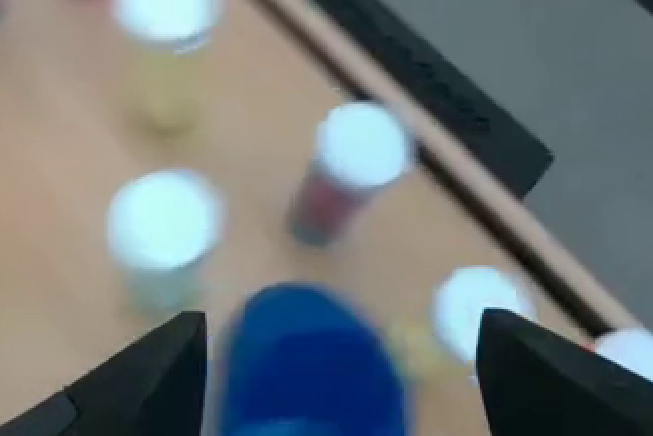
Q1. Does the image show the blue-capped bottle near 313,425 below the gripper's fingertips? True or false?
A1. True.

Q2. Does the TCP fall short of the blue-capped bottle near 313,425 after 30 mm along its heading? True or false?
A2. False.

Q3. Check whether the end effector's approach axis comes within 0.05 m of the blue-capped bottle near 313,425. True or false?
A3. True.

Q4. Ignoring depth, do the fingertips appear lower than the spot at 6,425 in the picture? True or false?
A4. False.

